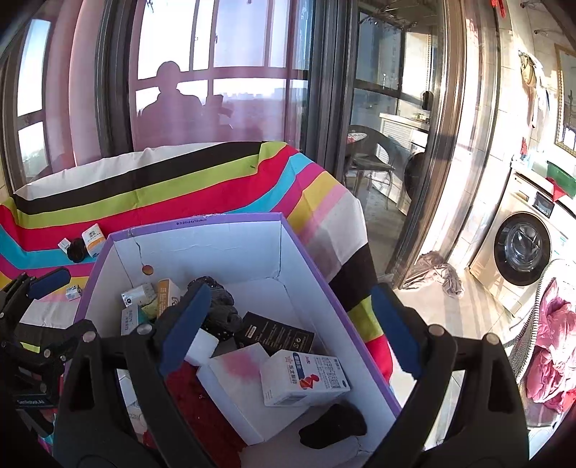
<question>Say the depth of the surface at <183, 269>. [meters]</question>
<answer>0.287 metres</answer>
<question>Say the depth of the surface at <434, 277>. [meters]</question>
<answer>1.235 metres</answer>
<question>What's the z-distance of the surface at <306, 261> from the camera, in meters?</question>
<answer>0.223 metres</answer>
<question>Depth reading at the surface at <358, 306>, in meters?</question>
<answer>0.207 metres</answer>
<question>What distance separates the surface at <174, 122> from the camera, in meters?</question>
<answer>0.470 metres</answer>
